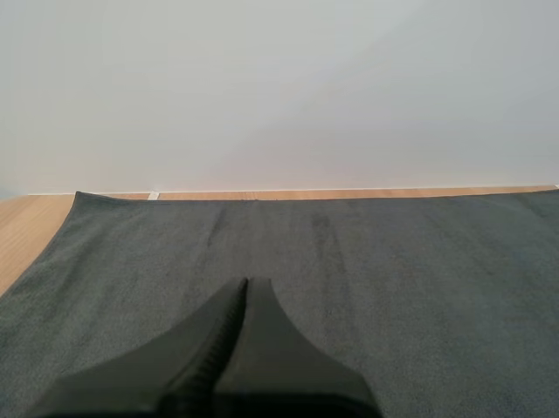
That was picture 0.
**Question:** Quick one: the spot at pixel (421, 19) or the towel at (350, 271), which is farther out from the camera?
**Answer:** Seen from the camera, of the towel at (350, 271) and the spot at pixel (421, 19) the further one is the spot at pixel (421, 19).

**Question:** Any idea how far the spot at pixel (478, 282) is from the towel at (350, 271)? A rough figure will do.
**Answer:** Measured point to point, the spot at pixel (478, 282) and the towel at (350, 271) are 0.13 m apart.

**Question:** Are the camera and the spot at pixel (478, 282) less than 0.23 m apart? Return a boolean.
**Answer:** false

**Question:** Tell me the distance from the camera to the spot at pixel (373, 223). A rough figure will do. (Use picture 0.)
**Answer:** The spot at pixel (373, 223) sits 0.42 m from the camera.

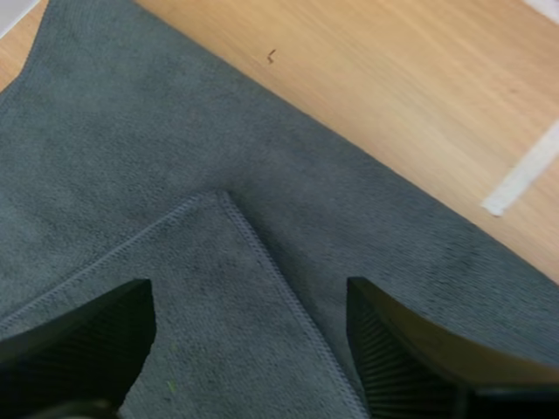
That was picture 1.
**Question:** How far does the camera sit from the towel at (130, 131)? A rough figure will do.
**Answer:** The z-distance from the camera to the towel at (130, 131) is 0.20 m.

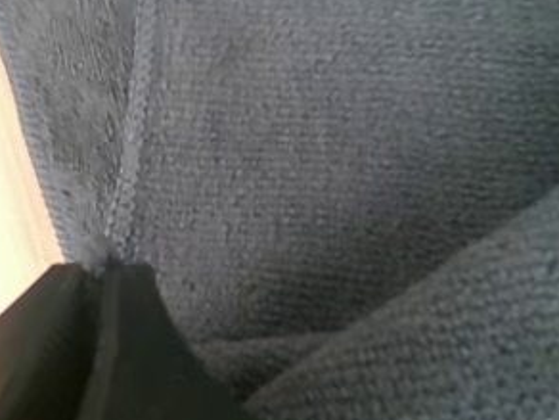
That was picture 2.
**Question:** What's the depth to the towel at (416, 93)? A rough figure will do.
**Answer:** The depth of the towel at (416, 93) is 0.17 m.

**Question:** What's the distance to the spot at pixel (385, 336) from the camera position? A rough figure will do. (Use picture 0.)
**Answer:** Along the camera's viewing axis, the spot at pixel (385, 336) is 0.27 m out.

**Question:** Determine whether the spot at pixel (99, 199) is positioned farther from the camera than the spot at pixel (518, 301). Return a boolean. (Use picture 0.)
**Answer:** true

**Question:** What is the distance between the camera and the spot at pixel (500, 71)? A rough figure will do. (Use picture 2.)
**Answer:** The spot at pixel (500, 71) lies at roughly 0.17 m from the camera.

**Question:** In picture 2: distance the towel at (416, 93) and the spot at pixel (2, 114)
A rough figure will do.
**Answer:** From the towel at (416, 93) to the spot at pixel (2, 114) it is 0.11 m.

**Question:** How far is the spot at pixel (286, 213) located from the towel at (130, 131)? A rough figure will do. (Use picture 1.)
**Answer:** The towel at (130, 131) lies at a distance from the spot at pixel (286, 213) of about 0.10 m.

